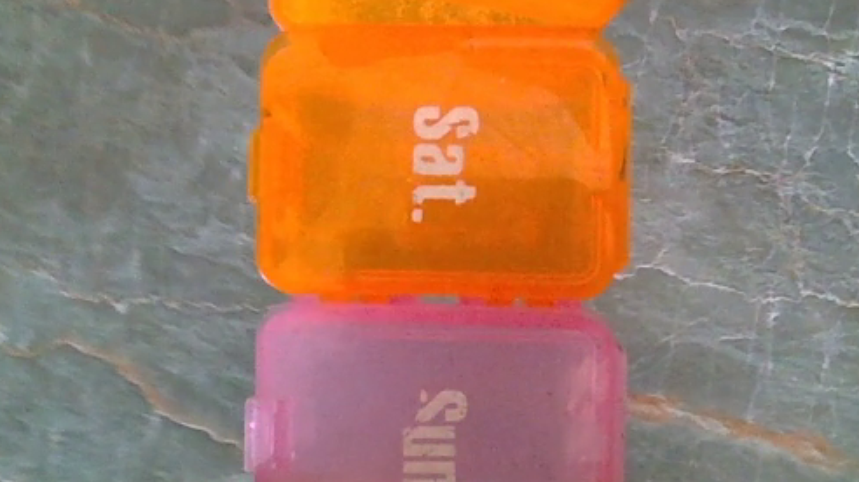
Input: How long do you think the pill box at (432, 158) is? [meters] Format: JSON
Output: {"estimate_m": 0.041}
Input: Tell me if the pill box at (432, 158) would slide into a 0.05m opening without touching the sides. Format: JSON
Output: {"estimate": true}
